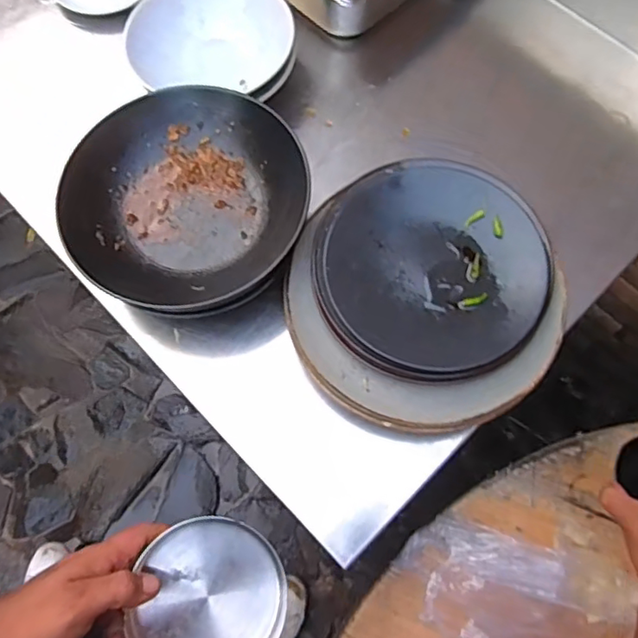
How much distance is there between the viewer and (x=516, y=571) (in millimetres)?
568

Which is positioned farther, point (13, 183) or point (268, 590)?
point (13, 183)

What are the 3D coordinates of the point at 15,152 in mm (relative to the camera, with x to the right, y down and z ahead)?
(-360, -198, 692)

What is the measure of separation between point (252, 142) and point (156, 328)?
0.709 ft

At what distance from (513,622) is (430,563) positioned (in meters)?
0.102

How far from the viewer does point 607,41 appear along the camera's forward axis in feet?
2.312

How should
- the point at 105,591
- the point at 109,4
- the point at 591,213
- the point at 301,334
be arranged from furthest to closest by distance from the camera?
the point at 109,4 > the point at 591,213 > the point at 301,334 > the point at 105,591

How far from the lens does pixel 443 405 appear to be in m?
0.530

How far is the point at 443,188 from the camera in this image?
574mm

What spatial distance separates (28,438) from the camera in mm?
1398

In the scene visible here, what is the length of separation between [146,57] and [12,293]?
1060mm

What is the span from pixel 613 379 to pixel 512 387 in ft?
2.942

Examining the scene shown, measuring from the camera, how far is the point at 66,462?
1.372 m

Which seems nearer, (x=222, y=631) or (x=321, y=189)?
(x=222, y=631)

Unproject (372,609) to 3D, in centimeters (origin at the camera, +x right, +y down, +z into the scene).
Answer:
(5.6, 30.3, 60.8)

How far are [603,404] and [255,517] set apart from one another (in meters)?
0.837

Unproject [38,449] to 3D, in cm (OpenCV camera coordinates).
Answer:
(-66.7, 30.9, 138.4)

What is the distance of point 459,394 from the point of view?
1.750ft

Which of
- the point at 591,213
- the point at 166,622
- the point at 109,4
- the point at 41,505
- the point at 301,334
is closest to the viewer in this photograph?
the point at 166,622

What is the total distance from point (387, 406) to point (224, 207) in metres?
0.261

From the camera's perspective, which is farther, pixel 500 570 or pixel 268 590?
pixel 500 570

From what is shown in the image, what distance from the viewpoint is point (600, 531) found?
617mm

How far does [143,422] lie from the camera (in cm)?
139.2
